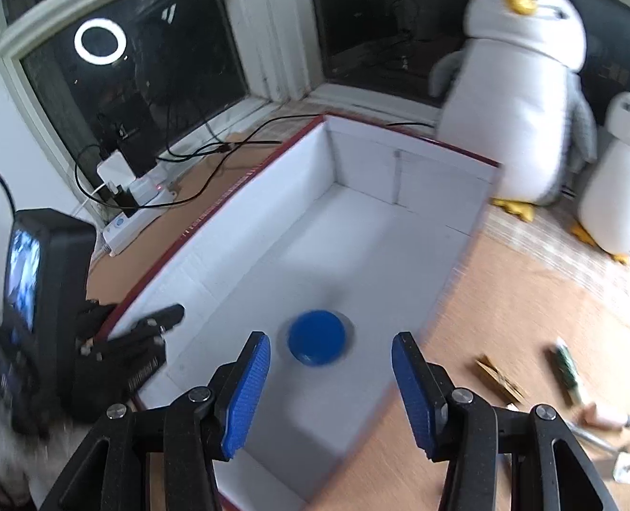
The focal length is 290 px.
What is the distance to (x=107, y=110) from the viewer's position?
0.321 m

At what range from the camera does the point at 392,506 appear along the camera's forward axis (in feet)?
0.520

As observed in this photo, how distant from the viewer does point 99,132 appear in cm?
31.2

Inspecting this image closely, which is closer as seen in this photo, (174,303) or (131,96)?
(174,303)

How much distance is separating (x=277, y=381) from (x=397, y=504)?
147 mm

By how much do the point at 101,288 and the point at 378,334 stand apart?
36.8cm

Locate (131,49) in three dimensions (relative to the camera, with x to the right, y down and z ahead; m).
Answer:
(-0.290, -0.320, 0.303)

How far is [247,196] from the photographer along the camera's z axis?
9.93 inches

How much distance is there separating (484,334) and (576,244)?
0.196 meters

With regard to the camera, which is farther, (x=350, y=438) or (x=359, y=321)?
(x=359, y=321)

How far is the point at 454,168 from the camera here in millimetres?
240

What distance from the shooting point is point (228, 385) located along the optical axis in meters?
0.080

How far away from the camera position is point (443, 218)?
0.973ft

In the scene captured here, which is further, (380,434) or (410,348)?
(380,434)

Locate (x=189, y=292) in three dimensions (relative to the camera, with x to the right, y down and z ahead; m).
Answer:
(-0.111, 0.032, 0.240)

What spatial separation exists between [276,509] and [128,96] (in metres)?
0.556

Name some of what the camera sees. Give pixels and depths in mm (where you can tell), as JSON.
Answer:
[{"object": "small green tube", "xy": [567, 373], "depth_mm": 174}, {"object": "wooden clothespin", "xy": [500, 377], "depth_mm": 192}, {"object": "small lit screen", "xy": [22, 273]}]

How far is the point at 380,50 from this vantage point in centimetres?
40.7
